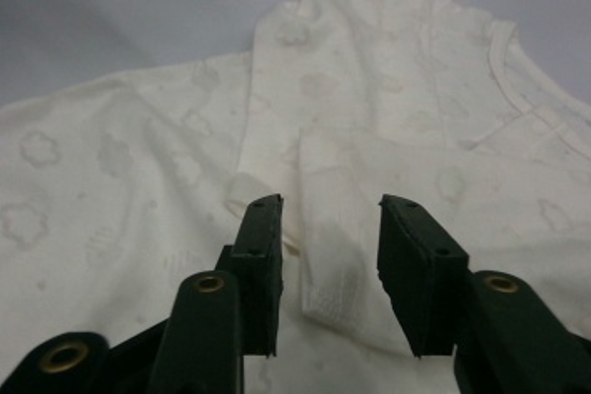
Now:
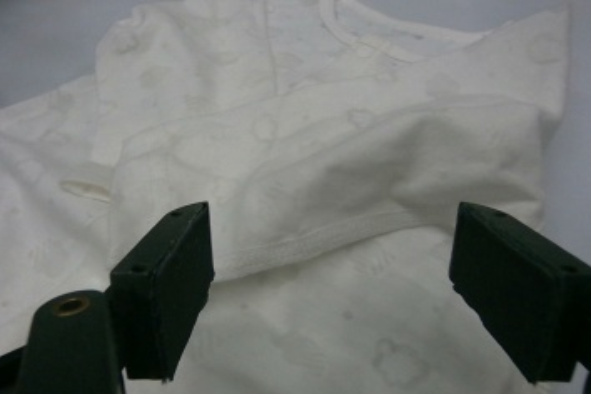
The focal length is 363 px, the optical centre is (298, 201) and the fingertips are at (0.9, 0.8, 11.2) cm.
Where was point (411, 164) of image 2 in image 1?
out of view
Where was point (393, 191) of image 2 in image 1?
[585, 322]
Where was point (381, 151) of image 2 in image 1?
out of view
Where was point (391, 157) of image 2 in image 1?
out of view
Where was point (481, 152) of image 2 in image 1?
out of view
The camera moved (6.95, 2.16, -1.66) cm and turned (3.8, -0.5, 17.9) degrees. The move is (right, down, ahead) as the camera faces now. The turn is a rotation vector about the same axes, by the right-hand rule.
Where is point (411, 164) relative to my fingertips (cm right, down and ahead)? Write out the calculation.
Same point in image 1: out of view, so can't triangulate
Depth ≈ 13.3 cm
Right of the camera = (x − centre x) × depth / focal length = (411 − 298) × 13.3 / 363 = 4.1 cm
Down from the camera = (y − centre y) × depth / focal length = (164 − 201) × 13.3 / 363 = -1.4 cm
From the fingertips = (right, down, depth) − fingertips = (4.1, -1.4, 13.3) − (0.9, 0.8, 11.2) = (3.2, -2.2, 2.1) cm
Between the fingers? no
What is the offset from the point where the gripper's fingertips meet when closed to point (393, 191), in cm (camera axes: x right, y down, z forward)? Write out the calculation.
Same point in image 1: (585, 322)
Lens distortion: small
Corrected for the turn = (585, 322) rotated by (-3.8, 0.5, -17.9) degrees = (623, 252)
Shift in x = 623 − 393 = 230 px
Pixels from centre = 623 − 298 = 325 px
Depth = (focal length × move right − pixels from centre × move ahead) / shift = (363 × 6.95 − 325 × (-1.66)) / 230 = (2522.85 − (-539.5)) / 230 = 3062.35 / 230 = 13.3 cm
Right of the camera = (x − centre x) × depth / focal length = (393 − 298) × 13.3 / 363 = 3.5 cm
Down from the camera = (y − centre y) × depth / focal length = (191 − 201) × 13.3 / 363 = -0.4 cm
From the fingertips = (right, down, depth) − fingertips = (3.5, -0.4, 13.3) − (0.9, 0.8, 11.2) = (2.6, -1.2, 2.1) cm
Between the fingers? no
